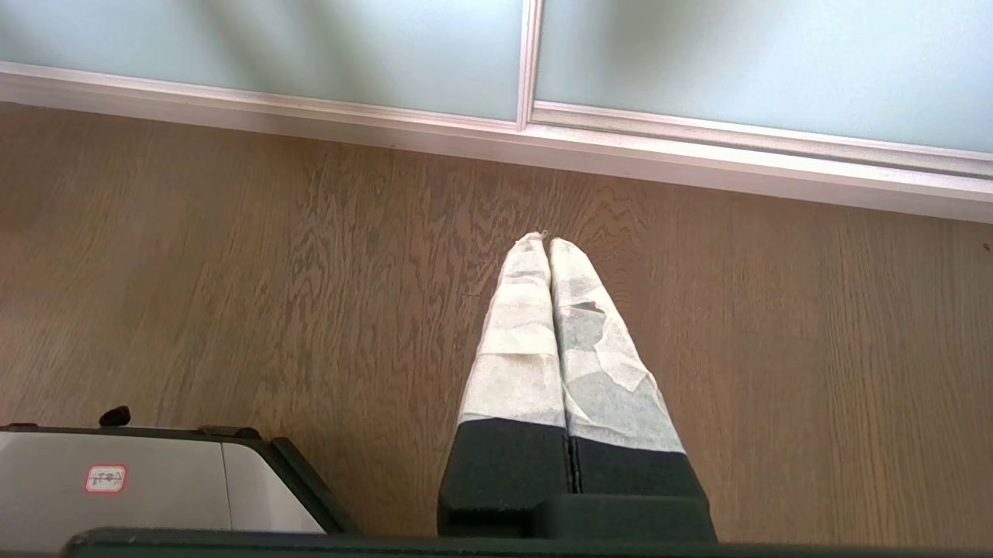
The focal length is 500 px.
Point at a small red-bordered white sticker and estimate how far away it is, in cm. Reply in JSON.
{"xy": [105, 475], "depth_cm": 42.3}
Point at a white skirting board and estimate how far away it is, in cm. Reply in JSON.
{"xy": [549, 146], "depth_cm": 74.2}
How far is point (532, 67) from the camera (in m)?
0.600
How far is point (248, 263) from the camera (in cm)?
74.8
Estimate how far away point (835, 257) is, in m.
0.755
